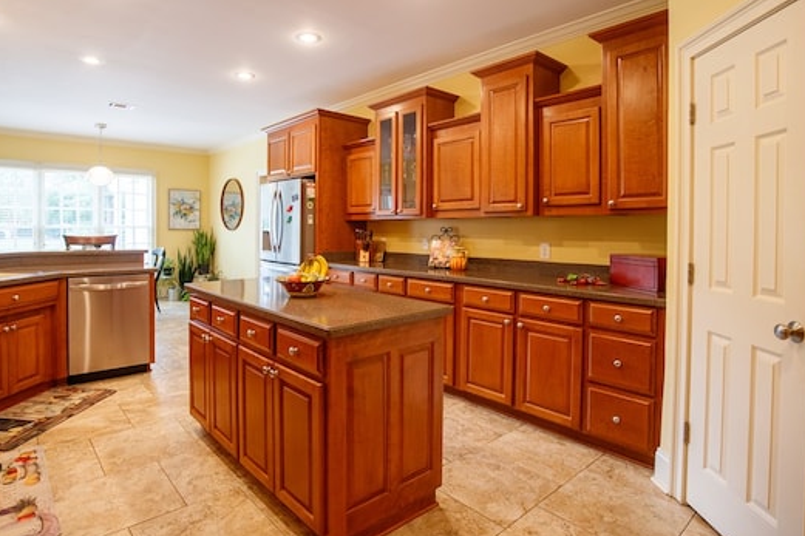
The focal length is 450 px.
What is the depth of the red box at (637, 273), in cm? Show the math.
Opposite edges: (608, 271), (665, 275)
Physical size ~ 32.8 cm
Size in pixels = sqrt((665 - 608)**2 + (275 - 271)**2) = 57 px
Depth = focal length * physical size / size in pixels = 450 * 32.8 / 57 = 258.9 cm
